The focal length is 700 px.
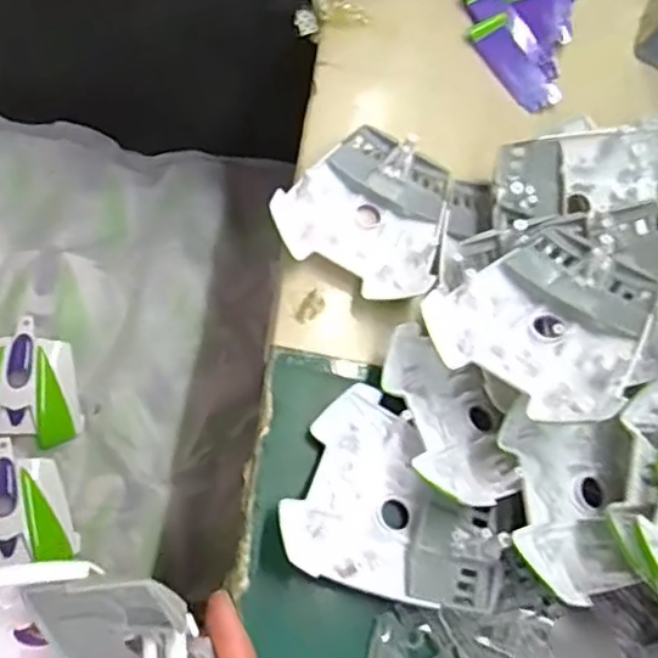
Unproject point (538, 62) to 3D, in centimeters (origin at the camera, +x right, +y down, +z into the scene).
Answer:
(15.0, -19.2, 50.5)

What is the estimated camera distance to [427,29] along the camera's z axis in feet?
1.659

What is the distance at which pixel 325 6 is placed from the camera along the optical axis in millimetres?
486

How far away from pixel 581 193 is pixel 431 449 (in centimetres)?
19.6

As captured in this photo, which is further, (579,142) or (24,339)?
(24,339)

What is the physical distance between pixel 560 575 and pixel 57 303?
451mm

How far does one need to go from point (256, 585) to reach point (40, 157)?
0.497 meters

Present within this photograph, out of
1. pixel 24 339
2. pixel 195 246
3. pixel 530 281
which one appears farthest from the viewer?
pixel 195 246

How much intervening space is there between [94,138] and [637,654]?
63.9cm

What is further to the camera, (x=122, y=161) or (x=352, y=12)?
(x=122, y=161)

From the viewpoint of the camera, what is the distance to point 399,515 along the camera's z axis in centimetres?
38.1

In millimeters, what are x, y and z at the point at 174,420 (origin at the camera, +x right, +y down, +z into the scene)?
(-132, 78, 593)

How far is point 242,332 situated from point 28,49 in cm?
32.7

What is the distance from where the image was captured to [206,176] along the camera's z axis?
2.258 ft

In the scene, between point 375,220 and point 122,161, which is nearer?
point 375,220

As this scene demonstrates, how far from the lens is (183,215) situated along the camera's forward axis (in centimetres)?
65.9

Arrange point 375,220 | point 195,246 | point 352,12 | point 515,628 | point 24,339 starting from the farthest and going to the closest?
point 195,246, point 24,339, point 352,12, point 375,220, point 515,628

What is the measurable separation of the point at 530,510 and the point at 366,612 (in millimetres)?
97

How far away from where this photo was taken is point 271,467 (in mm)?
384

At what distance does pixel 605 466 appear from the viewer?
383 millimetres

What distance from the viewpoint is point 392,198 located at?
1.457ft

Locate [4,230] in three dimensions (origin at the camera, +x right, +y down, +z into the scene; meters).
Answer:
(-0.299, -0.090, 0.622)

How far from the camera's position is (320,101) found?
1.537 feet
